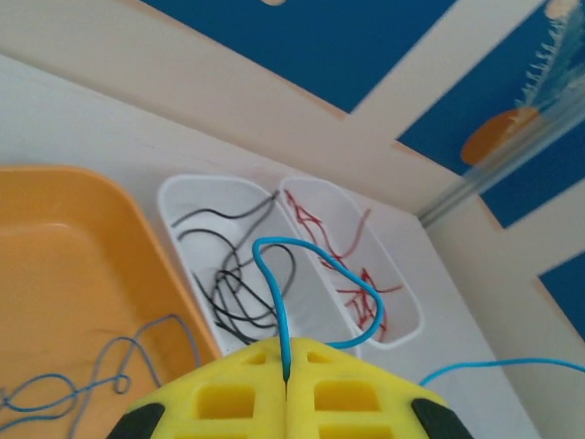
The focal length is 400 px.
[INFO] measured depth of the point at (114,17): 42.8 centimetres
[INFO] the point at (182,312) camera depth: 30.1 centimetres
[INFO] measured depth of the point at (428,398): 6.5 centimetres
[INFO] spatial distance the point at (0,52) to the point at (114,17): 13.1 centimetres
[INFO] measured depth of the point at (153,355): 31.7 centimetres
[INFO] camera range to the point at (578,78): 72.7 centimetres
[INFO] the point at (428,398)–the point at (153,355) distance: 29.7 centimetres
